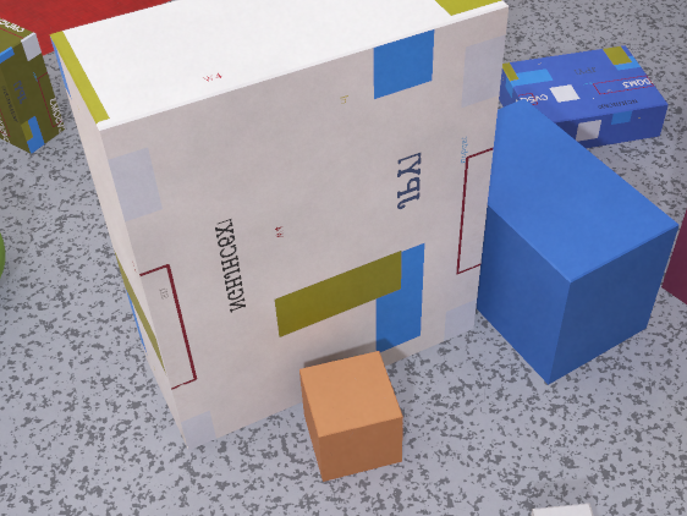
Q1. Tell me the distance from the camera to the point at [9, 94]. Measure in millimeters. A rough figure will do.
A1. Roughly 591 millimeters.

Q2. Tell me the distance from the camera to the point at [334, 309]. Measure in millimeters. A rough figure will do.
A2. Roughly 446 millimeters.

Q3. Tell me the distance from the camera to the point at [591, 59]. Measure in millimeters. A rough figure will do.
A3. Roughly 635 millimeters.

